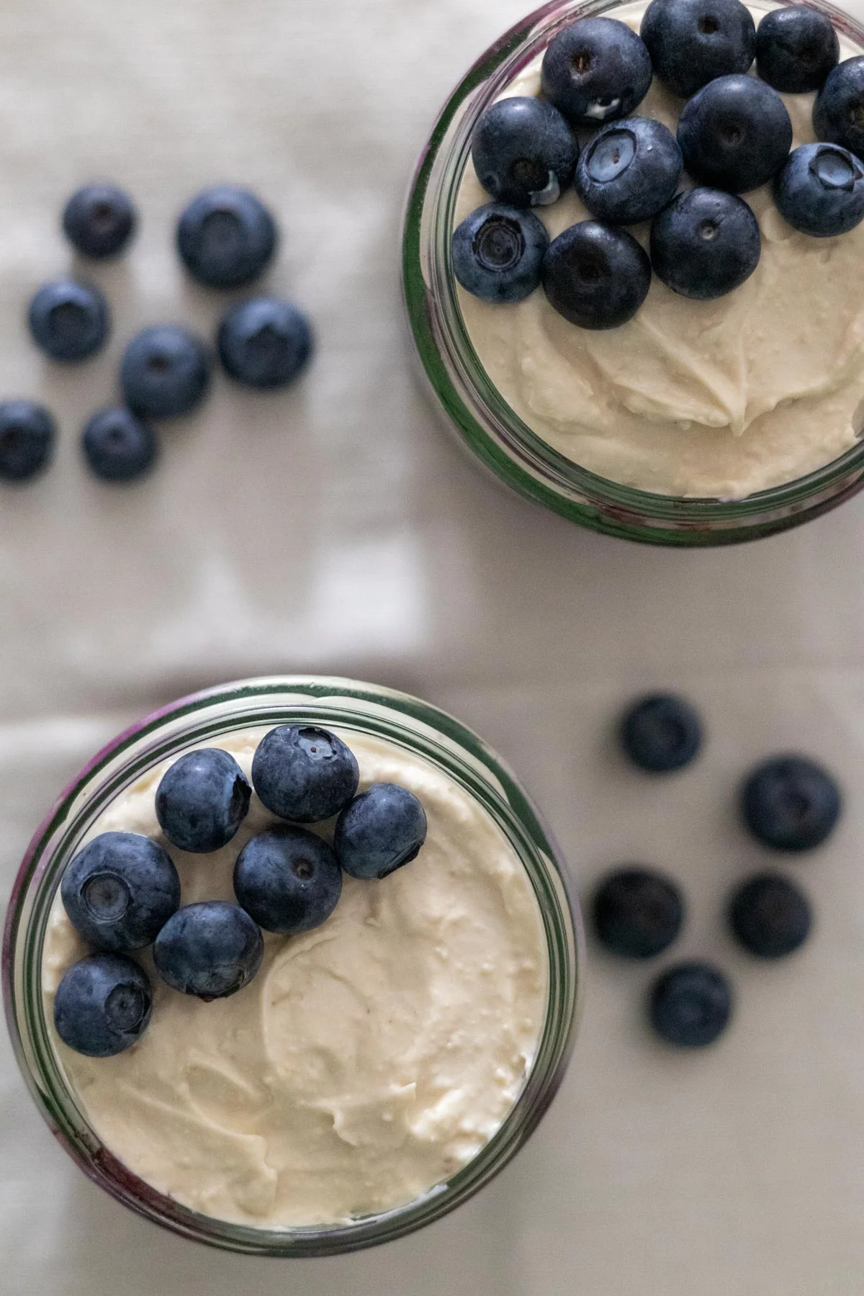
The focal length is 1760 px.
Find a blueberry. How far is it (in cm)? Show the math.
Location: (121, 891)
Opposite edges: (92, 944), (149, 837)
Size in the image = √((149 - 92)² + (944 - 837)²) = 121 px
Actual size ≈ 1.7 cm
Depth = focal length · actual size / size in the image = 1760 · 1.7 / 121 = 24.7 cm
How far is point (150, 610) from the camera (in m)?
0.31
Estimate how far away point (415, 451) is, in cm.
30.6
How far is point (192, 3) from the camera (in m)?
0.30
